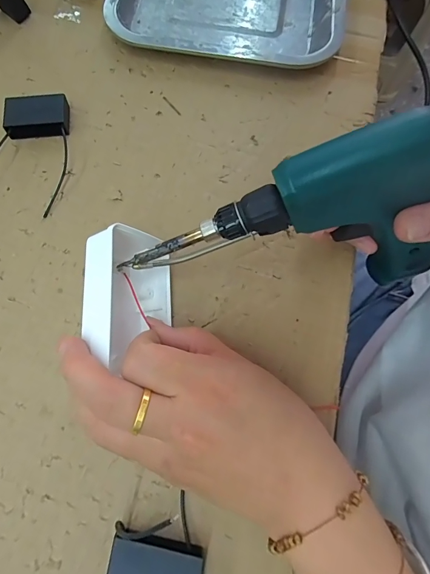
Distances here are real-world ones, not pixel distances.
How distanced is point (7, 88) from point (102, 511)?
1.055ft

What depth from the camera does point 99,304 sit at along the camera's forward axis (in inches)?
7.58

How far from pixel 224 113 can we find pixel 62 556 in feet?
1.034

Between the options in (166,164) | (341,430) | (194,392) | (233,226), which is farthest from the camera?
(341,430)

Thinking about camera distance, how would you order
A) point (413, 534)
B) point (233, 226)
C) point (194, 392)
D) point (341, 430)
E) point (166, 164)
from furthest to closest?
point (341, 430), point (166, 164), point (413, 534), point (233, 226), point (194, 392)

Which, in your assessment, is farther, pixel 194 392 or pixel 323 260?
pixel 323 260

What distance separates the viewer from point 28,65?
0.278m

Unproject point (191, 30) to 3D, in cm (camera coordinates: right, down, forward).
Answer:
(-2.1, -24.0, 30.0)

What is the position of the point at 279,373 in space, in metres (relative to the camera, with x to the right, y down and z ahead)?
(0.039, 0.052, 0.244)

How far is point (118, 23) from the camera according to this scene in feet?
0.898

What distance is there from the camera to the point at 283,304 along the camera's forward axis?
25.4cm

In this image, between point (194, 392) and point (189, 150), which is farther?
point (189, 150)

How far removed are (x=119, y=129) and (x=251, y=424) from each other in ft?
0.766

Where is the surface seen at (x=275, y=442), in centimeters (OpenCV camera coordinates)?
(2.6, 6.9, 18.0)

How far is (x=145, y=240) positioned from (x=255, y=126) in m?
0.144

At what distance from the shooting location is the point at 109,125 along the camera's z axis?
27.1 centimetres

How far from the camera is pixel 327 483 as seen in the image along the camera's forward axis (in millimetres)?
187

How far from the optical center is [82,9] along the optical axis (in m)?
0.296

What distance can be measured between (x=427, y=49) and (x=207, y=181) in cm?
172.2

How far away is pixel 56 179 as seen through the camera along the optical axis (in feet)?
0.839

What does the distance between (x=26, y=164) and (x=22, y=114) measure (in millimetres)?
39

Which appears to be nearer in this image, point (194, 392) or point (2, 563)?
point (194, 392)

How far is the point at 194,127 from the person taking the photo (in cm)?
27.8
